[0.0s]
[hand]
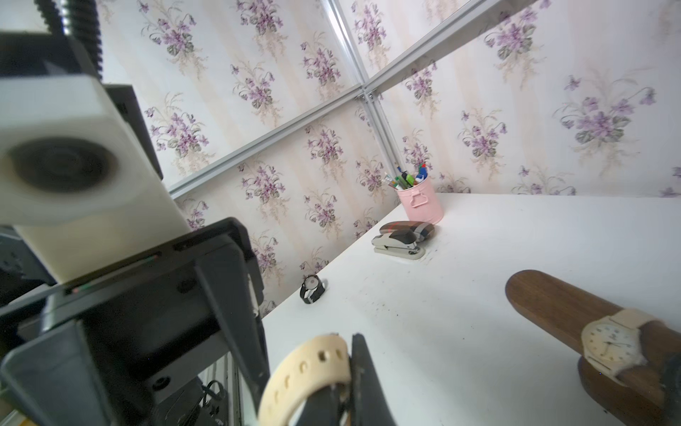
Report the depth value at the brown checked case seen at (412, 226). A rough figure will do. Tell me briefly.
Approximately 597 millimetres.
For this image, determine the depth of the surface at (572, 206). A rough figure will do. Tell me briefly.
The surface at (572, 206) sits about 448 millimetres away.
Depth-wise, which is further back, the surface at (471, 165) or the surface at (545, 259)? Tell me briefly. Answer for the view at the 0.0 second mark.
The surface at (471, 165) is the more distant one.
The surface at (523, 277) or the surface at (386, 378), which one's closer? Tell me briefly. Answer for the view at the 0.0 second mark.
Going with the surface at (523, 277).
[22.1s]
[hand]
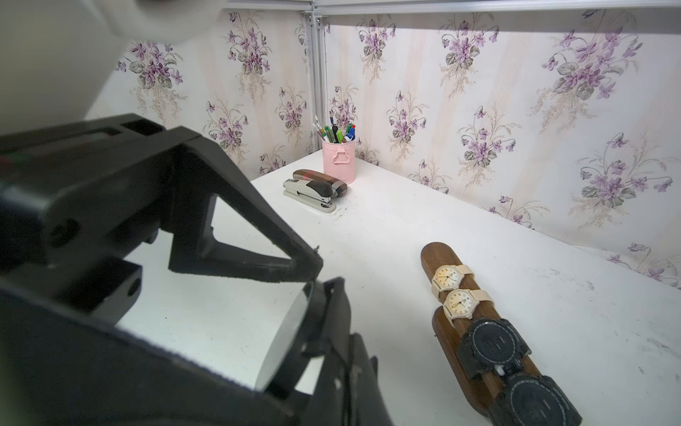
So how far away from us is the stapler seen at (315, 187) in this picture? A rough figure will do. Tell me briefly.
Close to 566 millimetres.
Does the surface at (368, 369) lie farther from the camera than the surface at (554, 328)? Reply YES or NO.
NO.
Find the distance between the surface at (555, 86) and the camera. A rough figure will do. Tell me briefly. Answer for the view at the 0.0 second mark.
441 millimetres.
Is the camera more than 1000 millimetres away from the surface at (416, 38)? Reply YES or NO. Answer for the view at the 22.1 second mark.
NO.
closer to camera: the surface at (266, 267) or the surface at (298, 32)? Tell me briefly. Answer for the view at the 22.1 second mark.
Should be the surface at (266, 267).
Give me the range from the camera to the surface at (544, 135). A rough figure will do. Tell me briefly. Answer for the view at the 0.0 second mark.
About 491 millimetres.
